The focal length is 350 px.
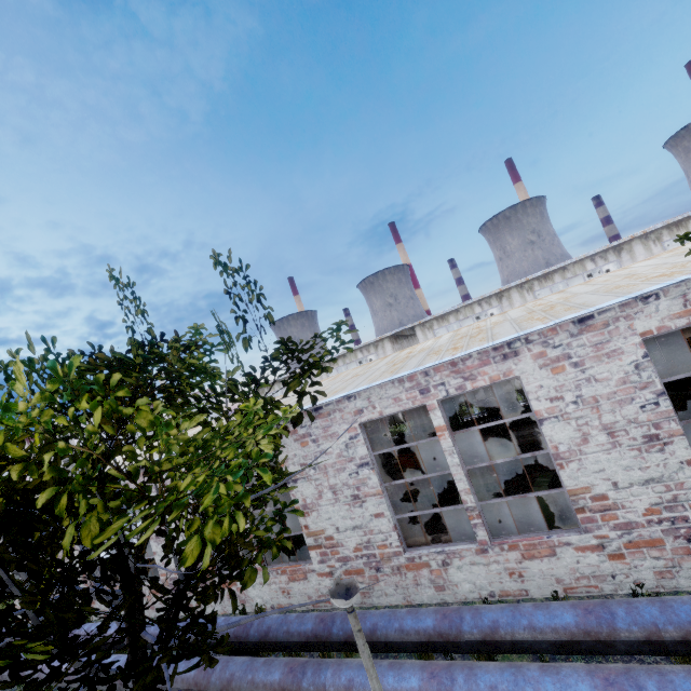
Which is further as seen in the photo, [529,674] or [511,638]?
[511,638]

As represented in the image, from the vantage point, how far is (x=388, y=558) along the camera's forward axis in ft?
26.7

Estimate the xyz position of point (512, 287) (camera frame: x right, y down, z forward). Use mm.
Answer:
(12923, -4475, 26766)

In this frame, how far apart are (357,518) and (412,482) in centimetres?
785

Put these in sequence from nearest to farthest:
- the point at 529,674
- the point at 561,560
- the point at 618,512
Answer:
the point at 529,674 < the point at 618,512 < the point at 561,560

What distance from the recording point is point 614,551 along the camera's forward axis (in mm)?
6316

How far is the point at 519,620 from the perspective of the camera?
4.98m

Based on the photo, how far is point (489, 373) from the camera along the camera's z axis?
7.04 m

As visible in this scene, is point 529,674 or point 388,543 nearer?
point 529,674

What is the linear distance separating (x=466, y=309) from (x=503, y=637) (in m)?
25.5

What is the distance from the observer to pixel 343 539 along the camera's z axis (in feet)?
28.3

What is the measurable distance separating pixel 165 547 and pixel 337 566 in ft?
18.9

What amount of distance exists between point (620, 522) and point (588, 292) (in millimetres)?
5133

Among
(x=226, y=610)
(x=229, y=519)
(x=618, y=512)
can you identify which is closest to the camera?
(x=229, y=519)

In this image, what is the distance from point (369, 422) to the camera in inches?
446

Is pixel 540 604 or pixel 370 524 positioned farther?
pixel 370 524

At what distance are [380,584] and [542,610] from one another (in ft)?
14.2

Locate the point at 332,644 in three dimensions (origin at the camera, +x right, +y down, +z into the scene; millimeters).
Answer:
(-241, 5330, 6168)

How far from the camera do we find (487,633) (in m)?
5.09

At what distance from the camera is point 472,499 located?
730cm

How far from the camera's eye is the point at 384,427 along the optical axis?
21.0m

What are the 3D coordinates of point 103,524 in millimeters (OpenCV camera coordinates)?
(-1647, 1214, 2348)

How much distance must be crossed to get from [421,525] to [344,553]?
12.2ft
